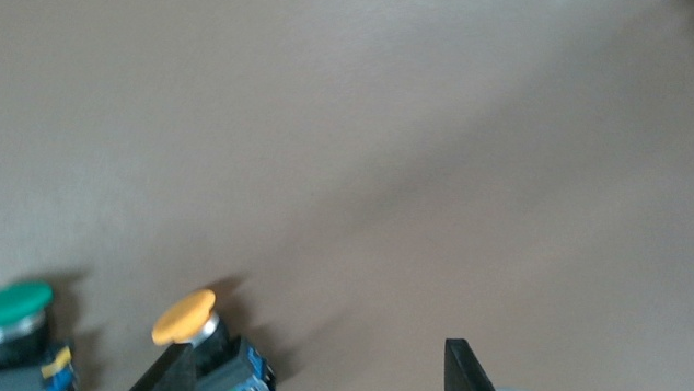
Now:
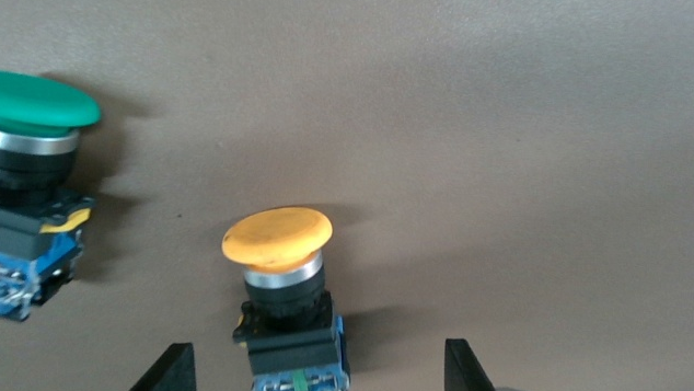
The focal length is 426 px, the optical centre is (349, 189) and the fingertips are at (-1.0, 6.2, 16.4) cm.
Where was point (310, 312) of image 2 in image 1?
[222, 353]
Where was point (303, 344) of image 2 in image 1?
[225, 373]
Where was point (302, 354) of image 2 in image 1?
[227, 379]
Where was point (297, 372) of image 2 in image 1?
out of view
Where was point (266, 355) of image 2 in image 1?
[205, 389]
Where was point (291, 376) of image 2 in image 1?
out of view
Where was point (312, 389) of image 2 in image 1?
out of view
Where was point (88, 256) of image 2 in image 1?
[82, 377]
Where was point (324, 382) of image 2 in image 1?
out of view
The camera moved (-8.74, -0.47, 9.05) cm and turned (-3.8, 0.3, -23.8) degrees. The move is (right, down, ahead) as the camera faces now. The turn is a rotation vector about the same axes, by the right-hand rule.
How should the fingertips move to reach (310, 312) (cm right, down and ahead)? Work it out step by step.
In image 1: (222, 353)
Lens distortion: small
With the camera's turn undone = (222, 353) rotated by (3.8, -0.3, 23.8) degrees = (173, 258)
Parallax in x = 173 - 310 = -137 px
Pixels from centre = 173 - 349 = -176 px
Depth = (focal length * move right - pixels from centre * move ahead) / parallax = (426 * (-8.74) - (-176) * 9.05) / (-137) = (-3723.24 - (-1592.8)) / (-137) = -2130.44 / (-137) = 15.6 cm
Right of the camera = (x - centre x) * depth / focal length = (310 - 349) * 15.6 / 426 = -1.4 cm
Down from the camera = (y - centre y) * depth / focal length = (312 - 189) * 15.6 / 426 = 4.5 cm
Offset = (right, down, depth) - fingertips = (-1.4, 4.5, 15.6) - (-1.0, 6.2, 16.4) = (-0.4, -1.7, -0.8) cm
Would the fingertips close on that exact spot? no
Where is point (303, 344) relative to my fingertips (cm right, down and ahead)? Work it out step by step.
In image 1: (225, 373)
Lens distortion: small
With the camera's turn undone = (225, 373) rotated by (3.8, -0.3, 23.8) degrees = (168, 277)
Parallax in x = 168 - 303 = -135 px
Pixels from centre = 168 - 349 = -181 px
Depth = (focal length * move right - pixels from centre * move ahead) / parallax = (426 * (-8.74) - (-181) * 9.05) / (-135) = (-3723.24 - (-1638.05)) / (-135) = -2085.19 / (-135) = 15.4 cm
Right of the camera = (x - centre x) * depth / focal length = (303 - 349) * 15.4 / 426 = -1.7 cm
Down from the camera = (y - centre y) * depth / focal length = (344 - 189) * 15.4 / 426 = 5.6 cm
Offset = (right, down, depth) - fingertips = (-1.7, 5.6, 15.4) - (-1.0, 6.2, 16.4) = (-0.7, -0.6, -1.0) cm
Would the fingertips close on that exact spot? yes
